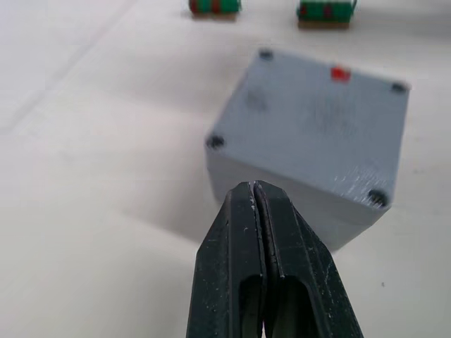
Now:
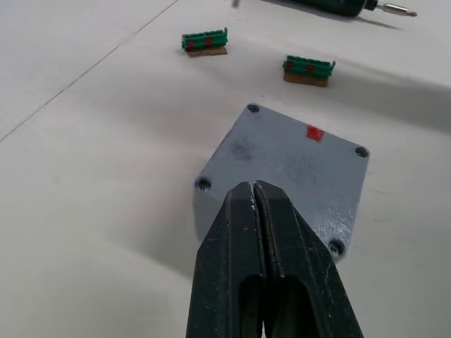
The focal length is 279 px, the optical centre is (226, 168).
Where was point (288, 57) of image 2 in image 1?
[302, 2]
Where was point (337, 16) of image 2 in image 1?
out of view
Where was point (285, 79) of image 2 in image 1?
[299, 26]
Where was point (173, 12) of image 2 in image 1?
out of view
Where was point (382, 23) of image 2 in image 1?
out of view
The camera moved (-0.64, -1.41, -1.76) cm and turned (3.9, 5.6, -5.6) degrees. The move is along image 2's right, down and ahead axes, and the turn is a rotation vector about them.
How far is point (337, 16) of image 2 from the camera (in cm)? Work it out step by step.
In image 1: out of view, so can't triangulate
Estimated depth ≈ 35.4 cm
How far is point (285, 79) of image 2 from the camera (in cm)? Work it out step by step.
In image 1: (299, 26)
Lens distortion: small
Without the rotation = (299, 26) rotated by (-3.9, -5.6, 5.6) degrees = (281, 58)
Shift in y = 58 - 79 = -21 px
Pixels from centre = 58 - 168 = -110 px
Depth = (focal length × move down - pixels from centre × move ahead) / shift = (279 × (-1.41) - (-110) × (-1.76)) / (-21) = (-393.39 - 193.6) / (-21) = -586.99 / (-21) = 28.0 cm
